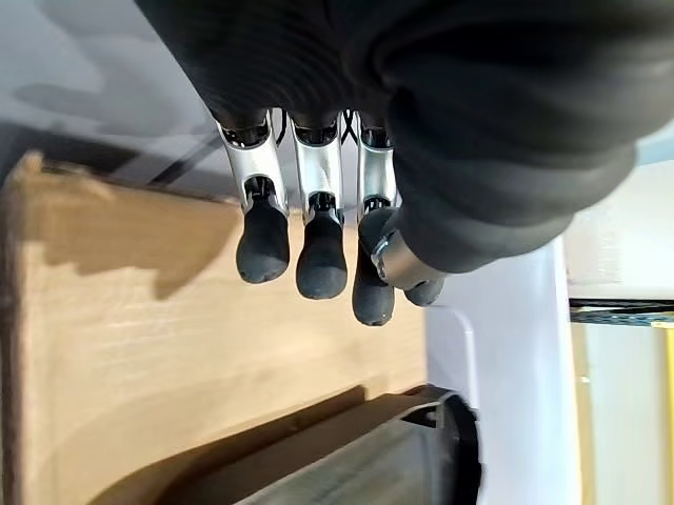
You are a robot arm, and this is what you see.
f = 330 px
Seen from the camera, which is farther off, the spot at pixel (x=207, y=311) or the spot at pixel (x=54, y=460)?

the spot at pixel (x=207, y=311)

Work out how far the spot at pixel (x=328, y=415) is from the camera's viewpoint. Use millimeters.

208 mm

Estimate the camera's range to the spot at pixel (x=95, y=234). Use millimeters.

118 mm

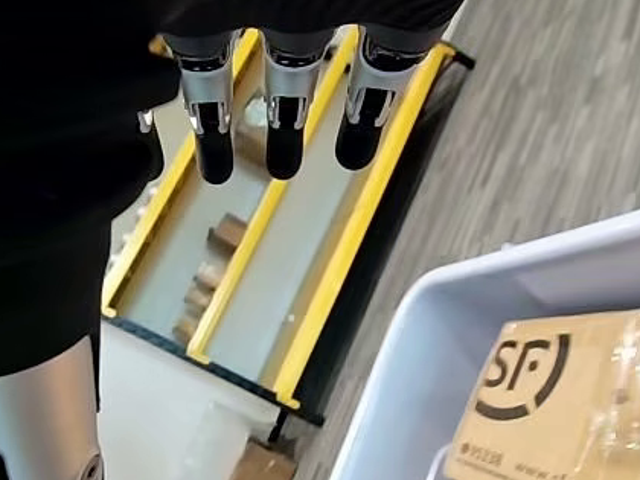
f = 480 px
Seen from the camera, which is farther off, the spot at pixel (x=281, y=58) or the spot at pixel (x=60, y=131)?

the spot at pixel (x=281, y=58)

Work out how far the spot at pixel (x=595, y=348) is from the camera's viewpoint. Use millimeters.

299 mm

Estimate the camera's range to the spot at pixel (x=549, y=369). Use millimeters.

319 mm

